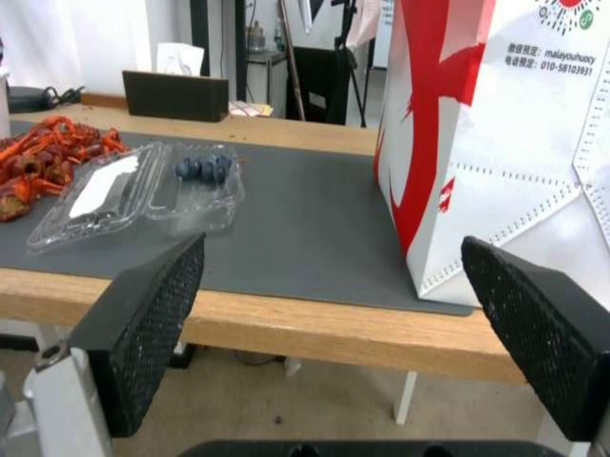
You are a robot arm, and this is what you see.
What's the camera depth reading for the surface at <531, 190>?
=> approx. 23.3 cm
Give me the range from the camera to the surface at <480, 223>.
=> approx. 24.6 cm
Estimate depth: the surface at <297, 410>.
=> approx. 109.1 cm
